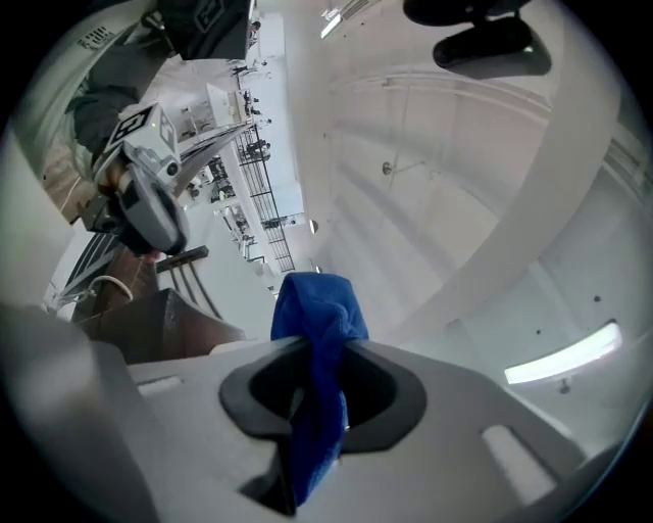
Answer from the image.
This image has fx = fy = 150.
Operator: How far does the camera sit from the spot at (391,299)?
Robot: 13.4 ft
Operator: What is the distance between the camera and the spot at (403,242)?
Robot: 10.1 ft
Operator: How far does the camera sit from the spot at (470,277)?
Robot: 2.0 ft
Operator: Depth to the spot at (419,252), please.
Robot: 8.9 ft
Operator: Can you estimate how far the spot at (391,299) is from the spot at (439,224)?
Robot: 8.4 ft
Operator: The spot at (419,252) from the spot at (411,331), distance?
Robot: 6.6 ft
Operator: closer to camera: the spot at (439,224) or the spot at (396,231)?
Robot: The spot at (439,224)
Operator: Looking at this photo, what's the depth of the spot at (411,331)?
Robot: 3.9 ft
